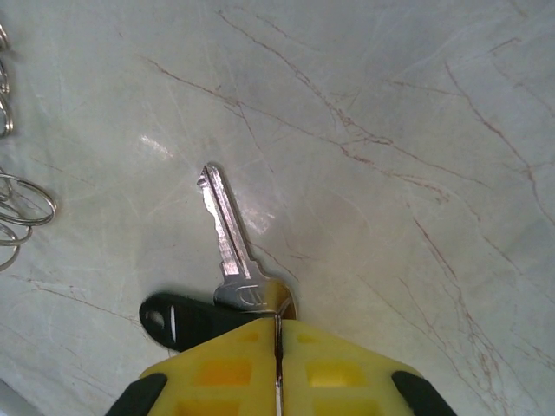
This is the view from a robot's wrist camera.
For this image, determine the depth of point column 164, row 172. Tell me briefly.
Around 94 mm.
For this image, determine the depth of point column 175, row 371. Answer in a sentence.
It's about 65 mm away.
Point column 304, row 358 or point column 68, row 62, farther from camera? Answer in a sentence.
My answer is point column 68, row 62.
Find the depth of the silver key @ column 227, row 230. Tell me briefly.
94 mm or so.
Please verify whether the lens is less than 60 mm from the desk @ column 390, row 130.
no
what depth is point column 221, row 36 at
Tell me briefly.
Roughly 79 mm.
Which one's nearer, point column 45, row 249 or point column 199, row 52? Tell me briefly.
Point column 199, row 52, I think.
